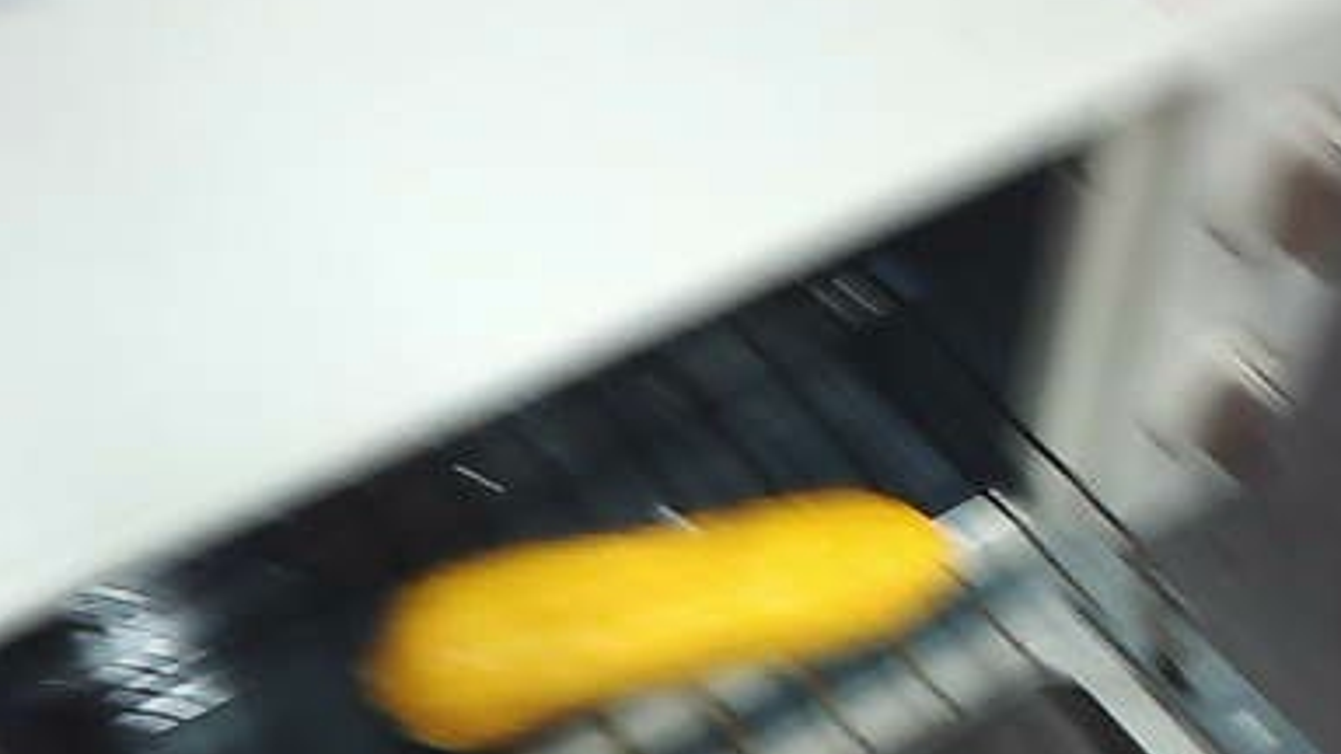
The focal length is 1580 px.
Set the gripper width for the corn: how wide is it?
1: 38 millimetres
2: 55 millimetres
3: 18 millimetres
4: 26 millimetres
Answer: 1
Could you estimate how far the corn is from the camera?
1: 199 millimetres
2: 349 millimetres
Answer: 2
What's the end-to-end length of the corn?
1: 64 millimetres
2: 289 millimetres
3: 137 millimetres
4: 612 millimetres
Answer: 3
